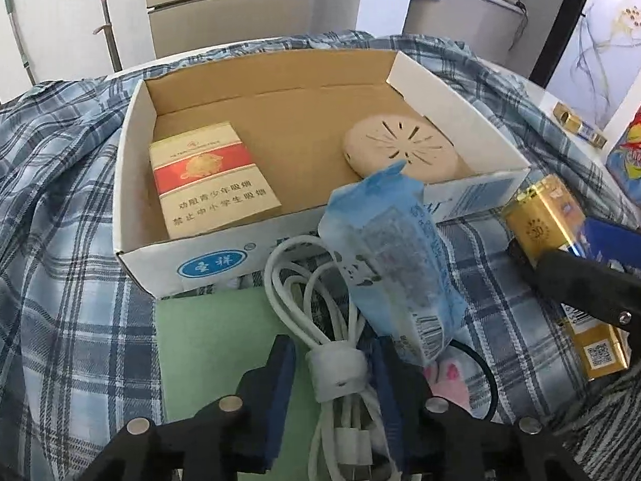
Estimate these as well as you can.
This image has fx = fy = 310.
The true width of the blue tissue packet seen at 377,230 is 3.9 centimetres.
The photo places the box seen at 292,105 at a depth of 23.8 centimetres.
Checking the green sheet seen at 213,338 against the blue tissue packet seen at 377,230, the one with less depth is the blue tissue packet.
